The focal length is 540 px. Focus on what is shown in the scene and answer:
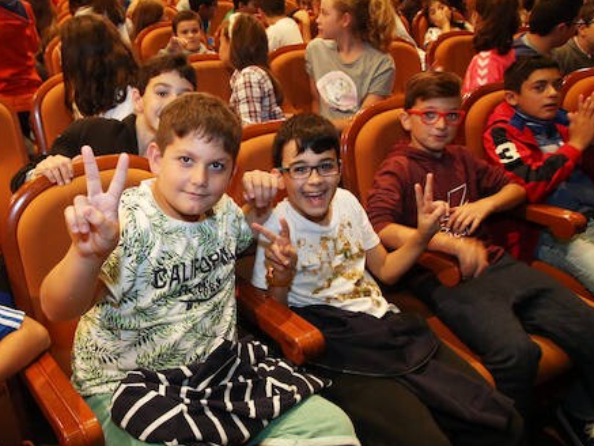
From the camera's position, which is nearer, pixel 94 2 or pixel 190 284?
pixel 190 284

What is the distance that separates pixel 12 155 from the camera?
2.12 meters

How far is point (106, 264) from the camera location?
49.3 inches

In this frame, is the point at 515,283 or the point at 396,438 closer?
the point at 396,438

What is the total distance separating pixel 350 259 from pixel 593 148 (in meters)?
1.34

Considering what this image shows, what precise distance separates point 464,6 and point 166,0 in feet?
11.5

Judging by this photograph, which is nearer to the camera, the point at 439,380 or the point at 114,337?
the point at 114,337

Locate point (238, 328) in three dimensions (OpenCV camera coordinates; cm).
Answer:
(-19, 32, 166)

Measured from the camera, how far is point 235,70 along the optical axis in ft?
9.49

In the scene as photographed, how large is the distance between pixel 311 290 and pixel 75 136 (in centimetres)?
102

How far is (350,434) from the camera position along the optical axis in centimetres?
139

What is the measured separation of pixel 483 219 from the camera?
216 centimetres

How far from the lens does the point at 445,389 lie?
1.62 m

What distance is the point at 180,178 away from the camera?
50.2 inches

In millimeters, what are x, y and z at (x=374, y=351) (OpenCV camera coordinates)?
(204, 372, 1658)

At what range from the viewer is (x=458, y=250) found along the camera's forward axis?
77.8 inches

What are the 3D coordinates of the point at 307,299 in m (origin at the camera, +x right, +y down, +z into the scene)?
(0.02, 0.24, 1.73)

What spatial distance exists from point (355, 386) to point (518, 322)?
24.3 inches

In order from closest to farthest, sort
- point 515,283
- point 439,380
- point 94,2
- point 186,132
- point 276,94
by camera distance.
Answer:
point 186,132 < point 439,380 < point 515,283 < point 276,94 < point 94,2

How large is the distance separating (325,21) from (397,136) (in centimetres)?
102

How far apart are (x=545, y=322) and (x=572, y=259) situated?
1.46ft

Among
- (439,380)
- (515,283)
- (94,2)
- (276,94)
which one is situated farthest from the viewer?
(94,2)

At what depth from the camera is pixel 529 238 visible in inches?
94.0
